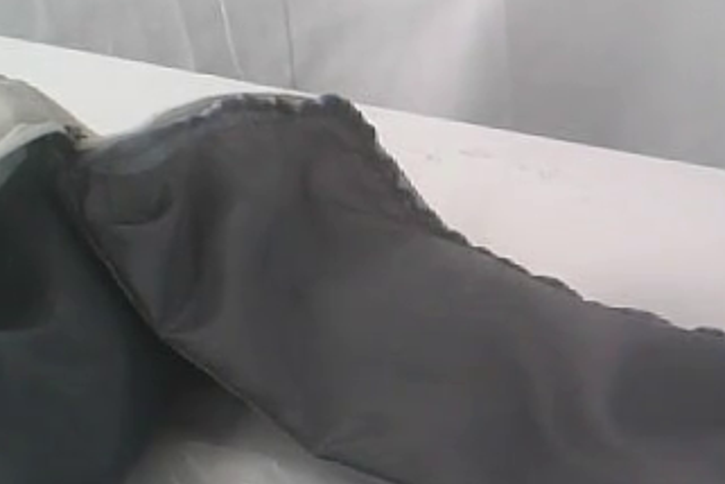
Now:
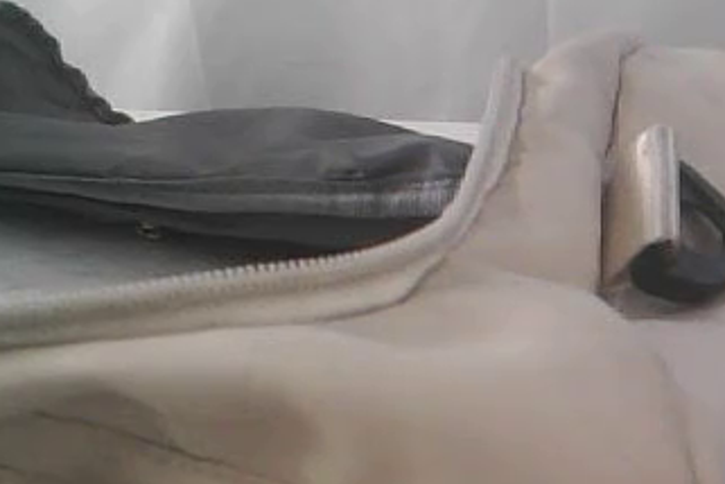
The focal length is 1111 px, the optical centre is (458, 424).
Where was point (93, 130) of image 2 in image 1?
[420, 404]
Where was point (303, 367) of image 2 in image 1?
out of view
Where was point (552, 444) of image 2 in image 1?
out of view
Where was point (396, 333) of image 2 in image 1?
out of view
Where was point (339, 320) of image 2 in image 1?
out of view
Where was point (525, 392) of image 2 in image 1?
out of view
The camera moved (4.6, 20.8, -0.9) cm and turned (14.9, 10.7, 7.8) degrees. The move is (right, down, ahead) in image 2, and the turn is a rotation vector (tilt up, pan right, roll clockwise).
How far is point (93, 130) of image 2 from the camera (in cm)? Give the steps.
Same point in image 1: (420, 404)
Lens distortion: small
Without the rotation = (420, 404) rotated by (-14.9, -10.7, -7.8) degrees = (221, 722)
Shift in y = 722 - 130 = 592 px
Pixels from centre = 722 - 424 = 298 px
Depth = (focal length · move down - pixels from centre · move ahead) / shift = (1111 · 20.8 - 298 · (-0.9)) / 592 = (23108.8 - (-268.2)) / 592 = 23377 / 592 = 39.5 cm
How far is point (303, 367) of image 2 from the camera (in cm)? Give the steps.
Same point in image 1: out of view, so can't triangulate
Estimated depth ≈ 16.4 cm
